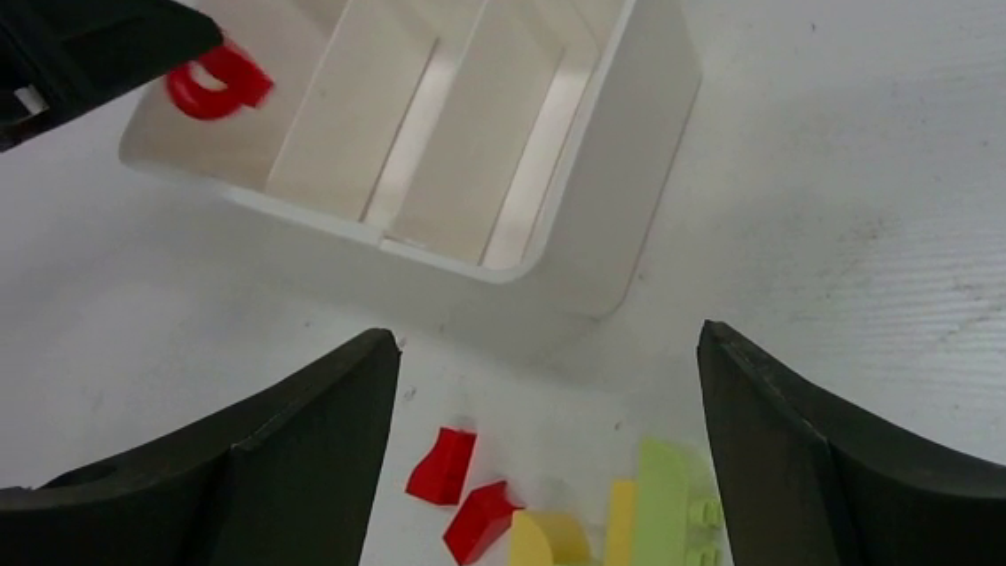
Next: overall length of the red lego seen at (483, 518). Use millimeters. 33
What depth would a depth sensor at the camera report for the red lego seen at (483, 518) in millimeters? 281
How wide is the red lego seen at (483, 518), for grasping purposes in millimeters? 20
